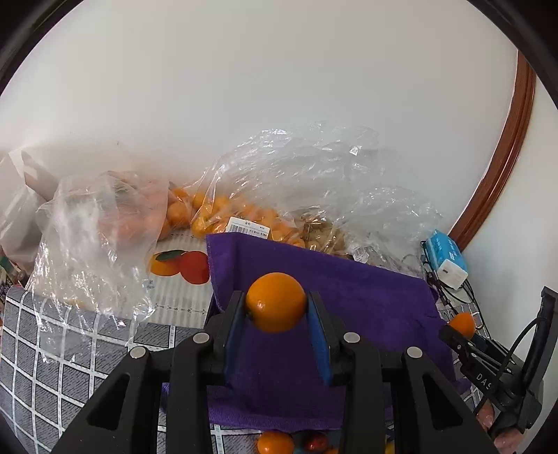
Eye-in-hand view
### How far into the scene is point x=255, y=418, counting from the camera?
Maybe 121 millimetres.

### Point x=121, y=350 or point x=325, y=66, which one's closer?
Looks like point x=121, y=350.

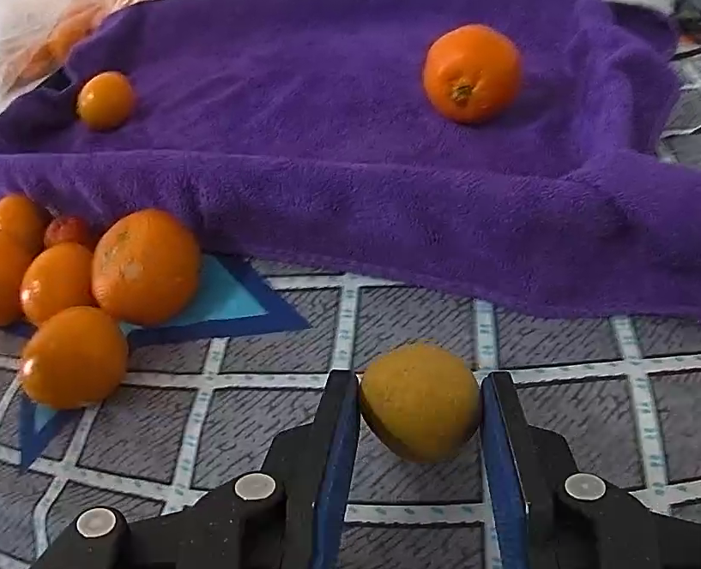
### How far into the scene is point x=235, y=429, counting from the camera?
Maybe 146 millimetres.

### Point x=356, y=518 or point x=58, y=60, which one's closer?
Looks like point x=356, y=518.

